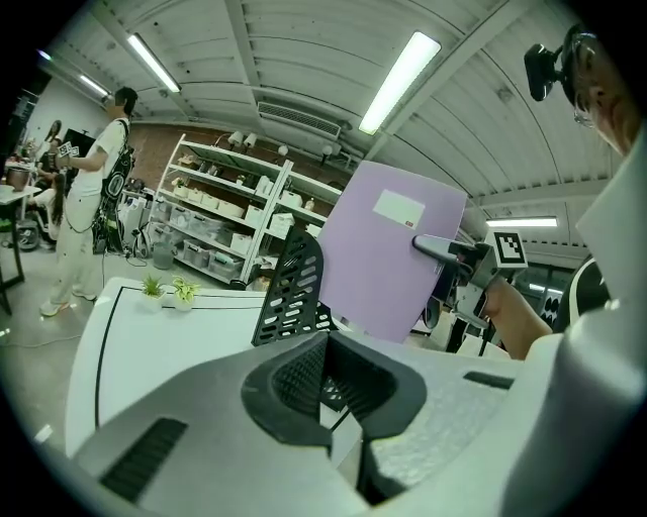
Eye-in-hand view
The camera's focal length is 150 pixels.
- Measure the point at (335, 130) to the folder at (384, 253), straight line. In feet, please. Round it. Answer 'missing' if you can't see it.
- 8 ft
